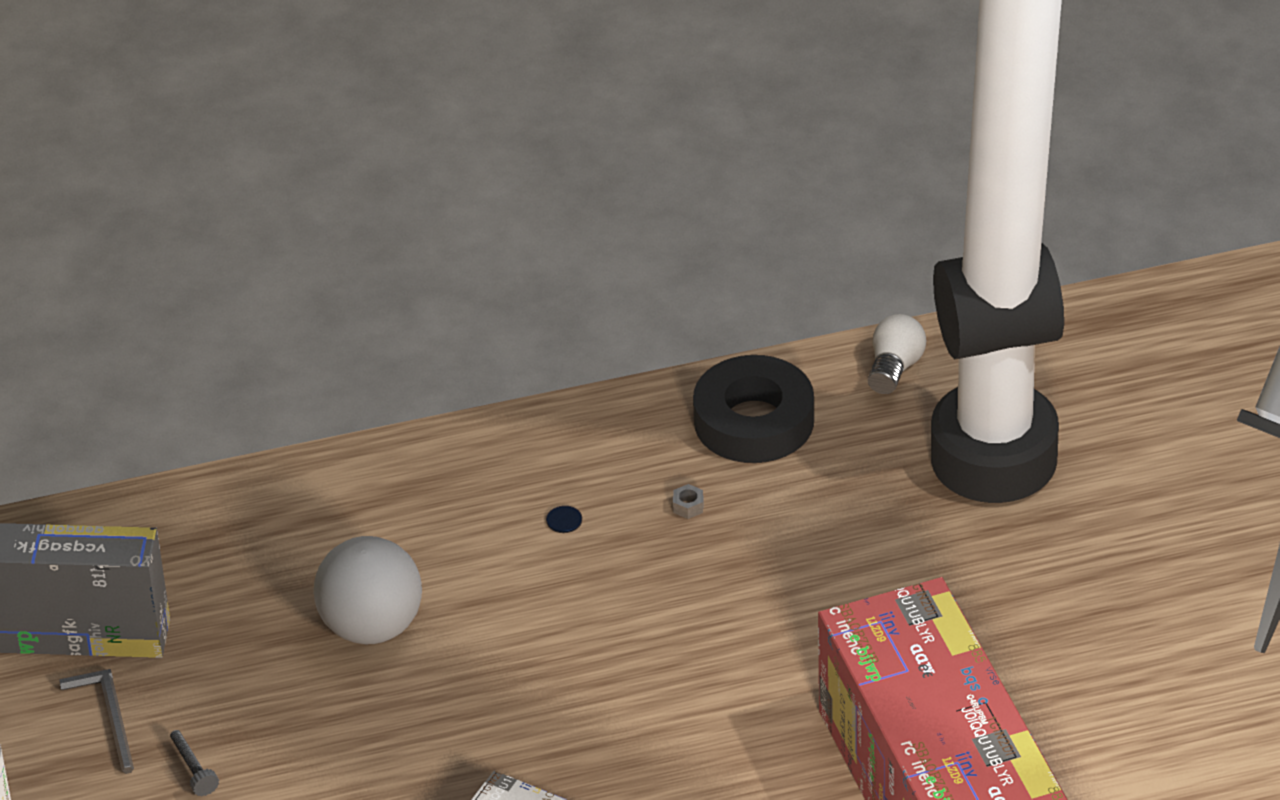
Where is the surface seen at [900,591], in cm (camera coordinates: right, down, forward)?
(13.2, 9.7, 237.6)

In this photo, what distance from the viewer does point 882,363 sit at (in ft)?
8.45

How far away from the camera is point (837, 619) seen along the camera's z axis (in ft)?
7.75

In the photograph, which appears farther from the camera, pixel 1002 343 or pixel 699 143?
pixel 699 143

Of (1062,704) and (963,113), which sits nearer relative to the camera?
(1062,704)

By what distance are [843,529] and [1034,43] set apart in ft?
1.12

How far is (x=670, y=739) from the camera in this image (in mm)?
2411

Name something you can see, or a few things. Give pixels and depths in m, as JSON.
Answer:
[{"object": "ball", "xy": [367, 590], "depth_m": 2.427}, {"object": "bulb", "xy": [895, 351], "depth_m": 2.581}]

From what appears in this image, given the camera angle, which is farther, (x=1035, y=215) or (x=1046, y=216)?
(x=1046, y=216)

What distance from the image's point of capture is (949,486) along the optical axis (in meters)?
2.53

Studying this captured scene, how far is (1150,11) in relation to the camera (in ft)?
12.54

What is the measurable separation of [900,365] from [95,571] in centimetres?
46.7

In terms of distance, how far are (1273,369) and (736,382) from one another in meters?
0.57

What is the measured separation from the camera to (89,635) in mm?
2456

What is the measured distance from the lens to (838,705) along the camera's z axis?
93.63 inches

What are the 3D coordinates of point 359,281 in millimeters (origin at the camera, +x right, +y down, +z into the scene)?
(-217, -92, 3616)

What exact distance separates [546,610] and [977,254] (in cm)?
29.8

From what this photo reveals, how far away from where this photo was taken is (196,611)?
248.8cm
